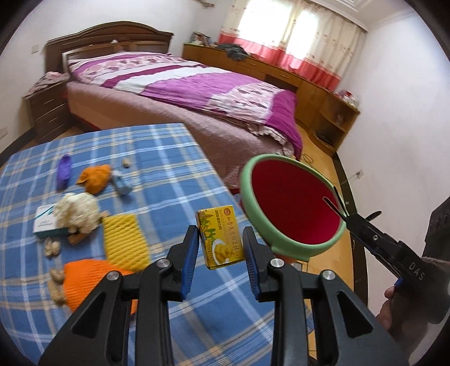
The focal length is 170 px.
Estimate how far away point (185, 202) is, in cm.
27.5
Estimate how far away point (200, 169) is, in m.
0.34
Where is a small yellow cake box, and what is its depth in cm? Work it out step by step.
Position in the image: (216, 223)
Edges: (214, 207), (226, 265)
Apparent size = √((226 - 214)² + (265 - 207)²) = 59 px
Actual size ≈ 4.1 cm
Depth = focal length · actual size / apparent size = 170 · 4.1 / 59 = 11.8 cm
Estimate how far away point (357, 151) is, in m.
1.46
